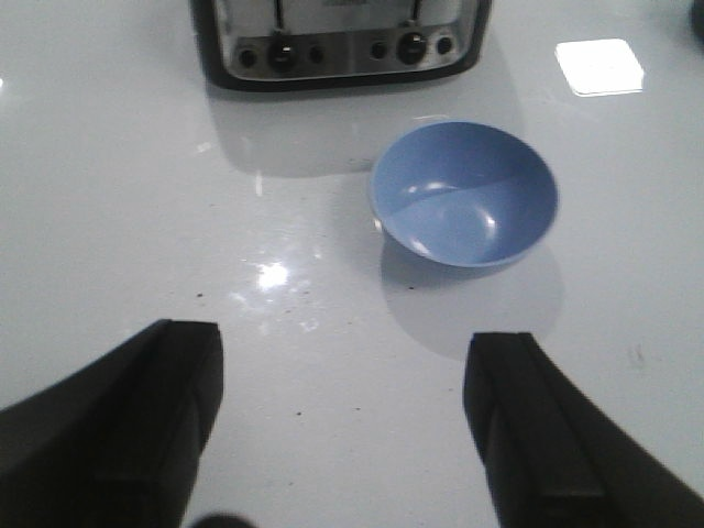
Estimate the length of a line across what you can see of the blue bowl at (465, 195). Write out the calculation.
Physical span ≈ 13.0 cm
Edges: (372, 176), (556, 212)
Span in pixels = sqrt((556 - 372)^2 + (212 - 176)^2) = 187 px
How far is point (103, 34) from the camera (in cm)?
56.8
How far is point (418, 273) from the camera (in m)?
0.409
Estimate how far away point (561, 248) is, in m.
0.422
